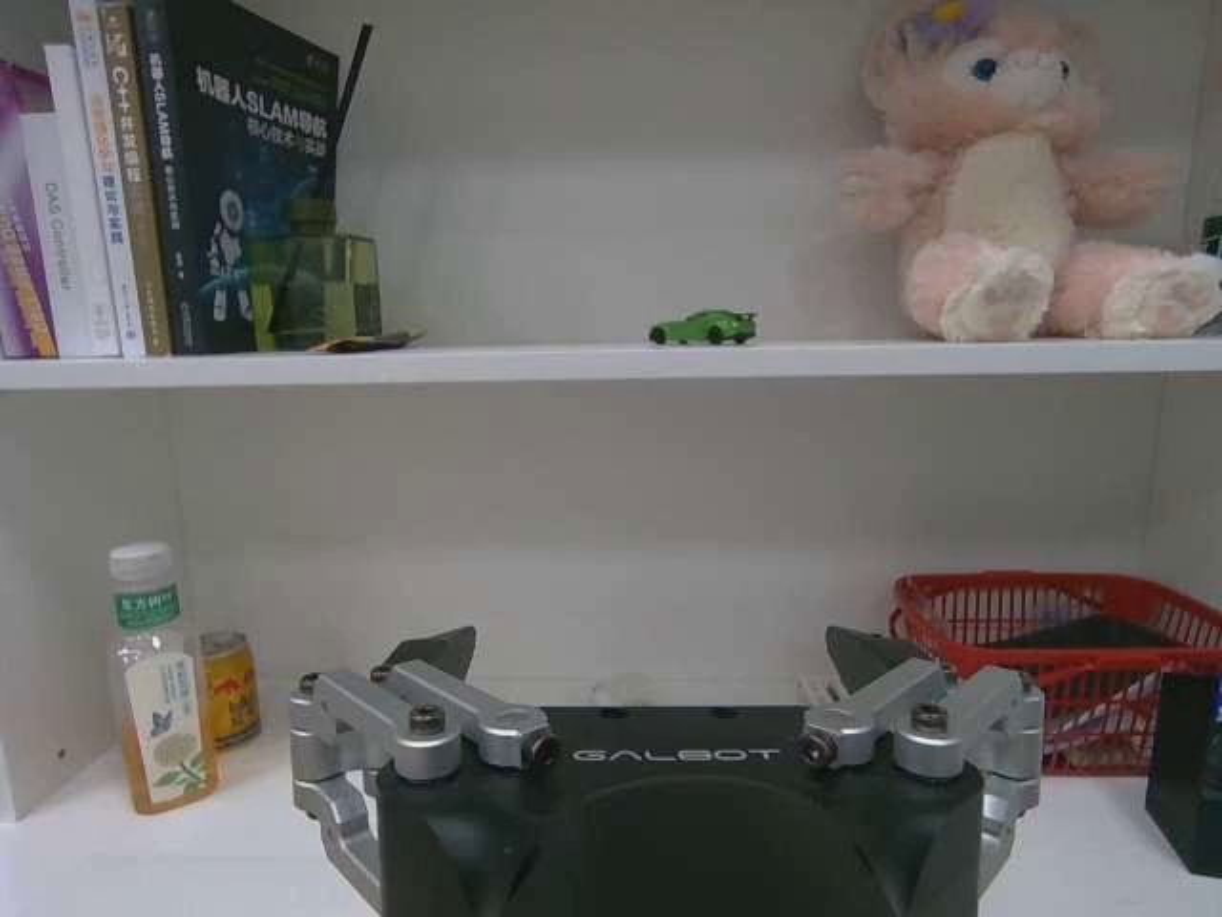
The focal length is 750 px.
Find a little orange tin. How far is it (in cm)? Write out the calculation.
Location: (231, 688)
Edges: (225, 633), (237, 743)
Size in the image = sqrt((237 - 225)**2 + (743 - 633)**2) = 111 px
True size ~ 9.6 cm
Depth = focal length * true size / size in the image = 750 * 9.6 / 111 = 64.9 cm
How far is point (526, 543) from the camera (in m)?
0.75
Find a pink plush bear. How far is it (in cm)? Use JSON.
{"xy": [1020, 163], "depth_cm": 55.3}
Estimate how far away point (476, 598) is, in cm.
76.3
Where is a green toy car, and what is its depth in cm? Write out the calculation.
Location: (705, 327)
Edges: (652, 327), (757, 327)
Size in the image = 757 - 652 = 105 px
True size ~ 7.8 cm
Depth = focal length * true size / size in the image = 750 * 7.8 / 105 = 55.7 cm
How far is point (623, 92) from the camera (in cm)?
66.1
